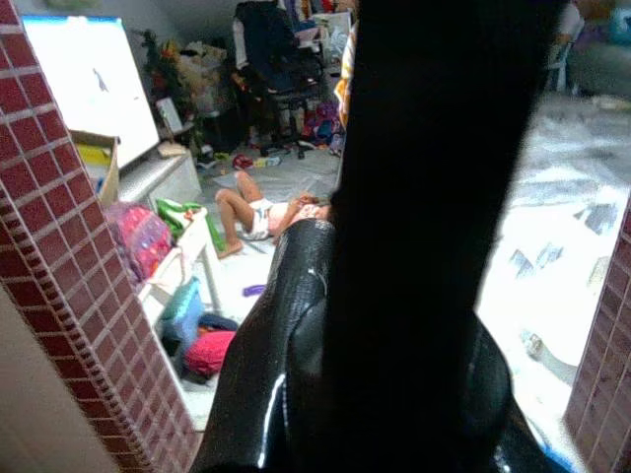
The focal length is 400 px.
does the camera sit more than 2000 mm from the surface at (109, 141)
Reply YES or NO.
NO
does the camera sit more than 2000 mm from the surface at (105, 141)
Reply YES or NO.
NO
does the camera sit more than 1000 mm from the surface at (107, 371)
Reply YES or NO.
NO
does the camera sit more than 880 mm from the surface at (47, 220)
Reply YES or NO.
NO
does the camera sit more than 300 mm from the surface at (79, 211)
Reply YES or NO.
YES
